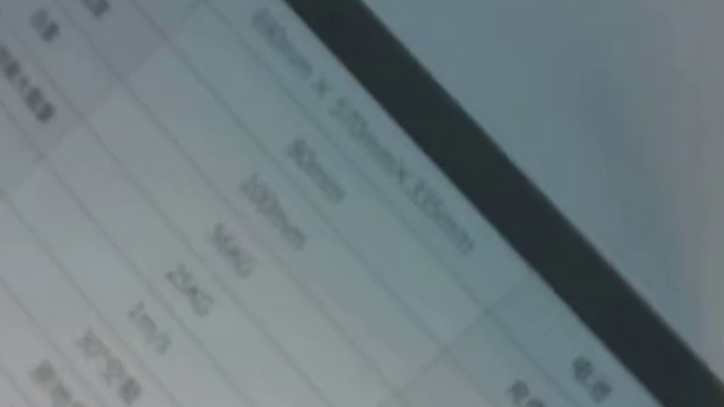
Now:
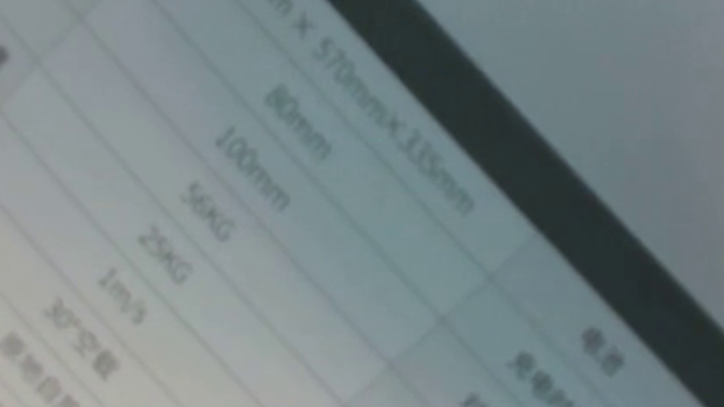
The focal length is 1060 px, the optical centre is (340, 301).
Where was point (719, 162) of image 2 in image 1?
[695, 208]
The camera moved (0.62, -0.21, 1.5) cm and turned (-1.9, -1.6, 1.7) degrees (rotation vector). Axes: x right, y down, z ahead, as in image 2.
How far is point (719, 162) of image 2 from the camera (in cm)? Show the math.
In image 1: (695, 208)
Lens distortion: small
With the camera's turn undone = (695, 208) rotated by (1.9, 1.6, -1.7) degrees = (726, 160)
Parallax in x = 726 - 719 = 7 px, too small to triangulate
Depth ≈ 12.3 cm
